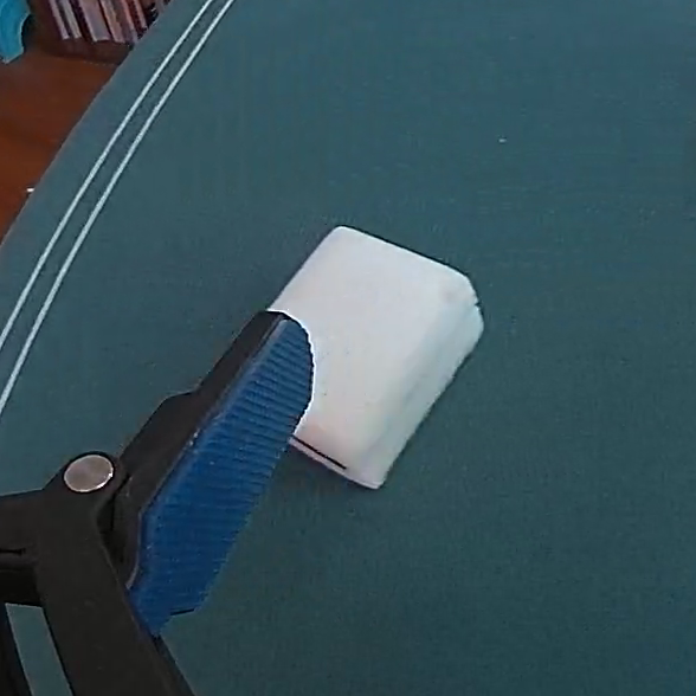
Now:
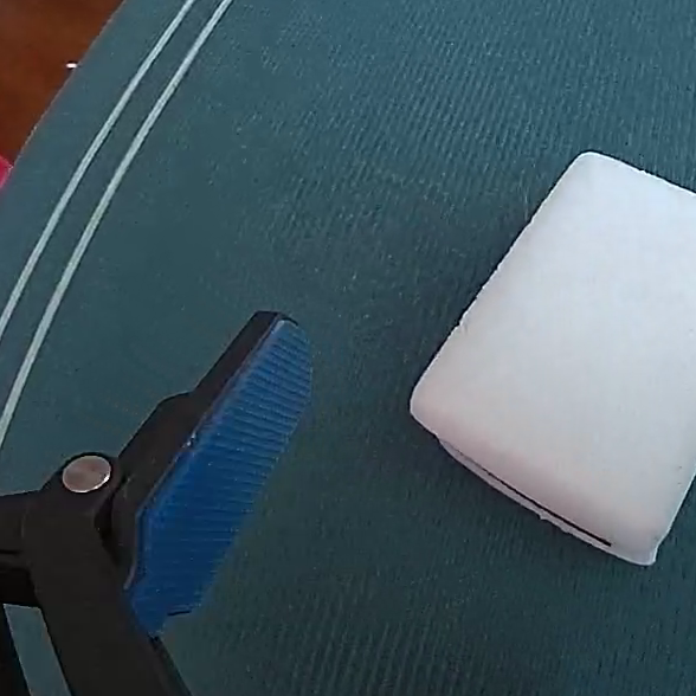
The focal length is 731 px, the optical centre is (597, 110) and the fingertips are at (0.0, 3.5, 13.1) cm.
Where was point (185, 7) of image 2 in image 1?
[114, 138]
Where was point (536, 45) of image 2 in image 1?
[368, 155]
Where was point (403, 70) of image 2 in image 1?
[261, 183]
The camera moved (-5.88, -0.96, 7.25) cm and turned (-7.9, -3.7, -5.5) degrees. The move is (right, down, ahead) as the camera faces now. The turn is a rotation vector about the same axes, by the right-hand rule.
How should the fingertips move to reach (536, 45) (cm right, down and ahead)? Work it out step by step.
Same point in image 1: (368, 155)
Lens distortion: too large to triangulate
Estimated depth ≈ 19.7 cm
Right of the camera = (x − centre x) × depth / focal length = (536 − 597) × 19.7 / 731 = -1.6 cm
Down from the camera = (y − centre y) × depth / focal length = (45 − 110) × 19.7 / 731 = -1.8 cm
Offset = (right, down, depth) − fingertips = (-1.6, -1.8, 19.7) − (0.0, 3.5, 13.1) = (-1.6, -5.3, 6.6) cm
Would closing now pinch that exact spot? no
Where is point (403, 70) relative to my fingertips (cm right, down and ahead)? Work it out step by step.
Same point in image 1: (261, 183)
Lens distortion: too large to triangulate
Estimated depth ≈ 19.1 cm
Right of the camera = (x − centre x) × depth / focal length = (403 − 597) × 19.1 / 731 = -5.1 cm
Down from the camera = (y − centre y) × depth / focal length = (70 − 110) × 19.1 / 731 = -1.0 cm
Offset = (right, down, depth) − fingertips = (-5.1, -1.0, 19.1) − (0.0, 3.5, 13.1) = (-5.1, -4.5, 6.0) cm
Would closing now pinch that exact spot? no
